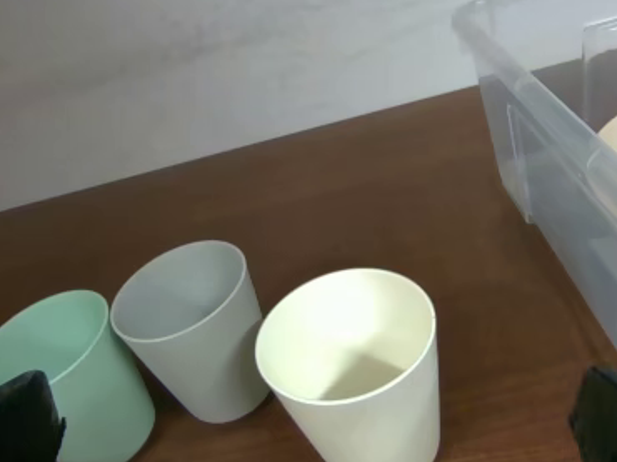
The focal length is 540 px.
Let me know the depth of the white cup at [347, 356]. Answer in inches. About 10.8 inches.
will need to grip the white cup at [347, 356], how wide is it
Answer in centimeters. About 7.1 centimeters.
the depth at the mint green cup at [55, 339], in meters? About 0.321 meters.
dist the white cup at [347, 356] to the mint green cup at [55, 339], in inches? About 7.0 inches.
